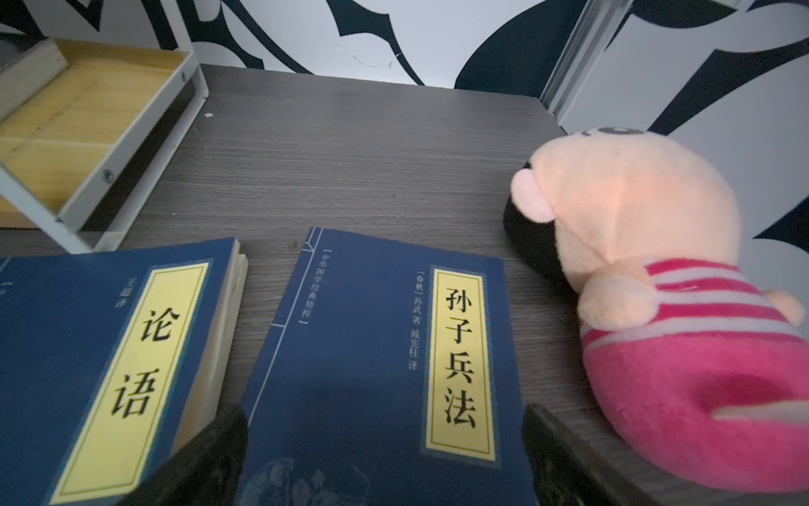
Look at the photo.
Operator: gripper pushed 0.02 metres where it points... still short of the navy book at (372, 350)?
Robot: Yes
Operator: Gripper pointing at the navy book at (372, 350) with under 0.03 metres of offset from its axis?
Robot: Yes
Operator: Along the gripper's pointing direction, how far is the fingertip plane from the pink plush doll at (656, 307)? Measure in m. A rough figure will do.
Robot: Around 0.04 metres
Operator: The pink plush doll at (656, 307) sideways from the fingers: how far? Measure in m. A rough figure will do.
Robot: 0.12 metres right
